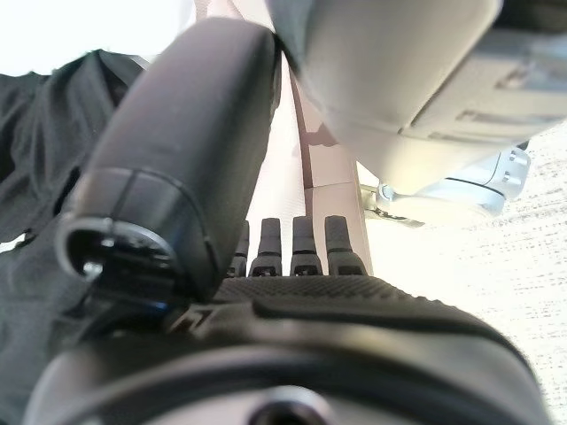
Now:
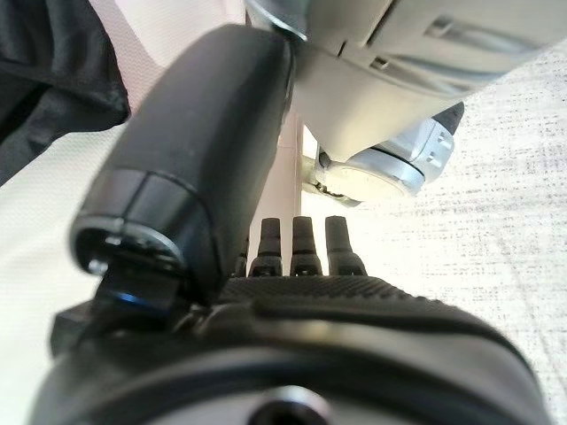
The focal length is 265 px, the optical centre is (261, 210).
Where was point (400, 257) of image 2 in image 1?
[484, 274]
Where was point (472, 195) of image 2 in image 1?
[553, 195]
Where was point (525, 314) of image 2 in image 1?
out of view
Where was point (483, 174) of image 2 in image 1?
[561, 172]
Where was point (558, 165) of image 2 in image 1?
out of view
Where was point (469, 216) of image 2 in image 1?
[555, 219]
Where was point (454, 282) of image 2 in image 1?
[553, 294]
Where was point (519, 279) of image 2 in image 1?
out of view
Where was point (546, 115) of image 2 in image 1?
out of view
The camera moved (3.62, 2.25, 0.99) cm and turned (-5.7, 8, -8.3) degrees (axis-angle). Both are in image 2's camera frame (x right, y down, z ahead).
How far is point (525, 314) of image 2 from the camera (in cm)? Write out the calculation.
Match in image 1: out of view, so can't triangulate
Depth: about 45.4 cm
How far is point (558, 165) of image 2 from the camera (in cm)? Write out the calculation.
Match in image 1: out of view, so can't triangulate
Depth: about 44.8 cm
